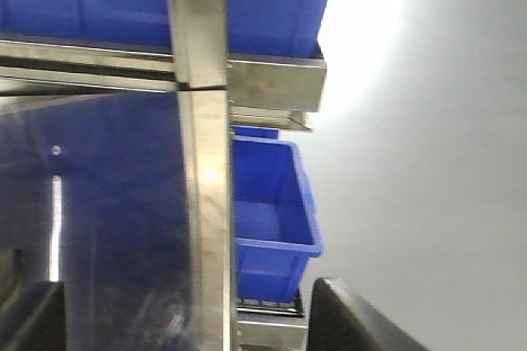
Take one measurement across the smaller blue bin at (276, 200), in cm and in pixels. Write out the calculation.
True span ≈ 39.2 cm
Edges: (275, 140), (280, 301)
Apparent span = √((280 - 275)² + (301 - 140)²) = 161 px
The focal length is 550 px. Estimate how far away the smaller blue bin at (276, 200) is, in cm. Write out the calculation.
Depth = focal length × true span / apparent span = 550 × 39.2 / 161 = 133.9 cm
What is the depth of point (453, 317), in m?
1.282
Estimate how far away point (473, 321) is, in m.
1.277
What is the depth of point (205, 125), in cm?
61.5
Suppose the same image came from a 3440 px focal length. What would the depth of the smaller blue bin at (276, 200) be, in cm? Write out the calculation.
Depth = focal length × true span / apparent span = 3440 × 39.2 / 161 = 837.6 cm
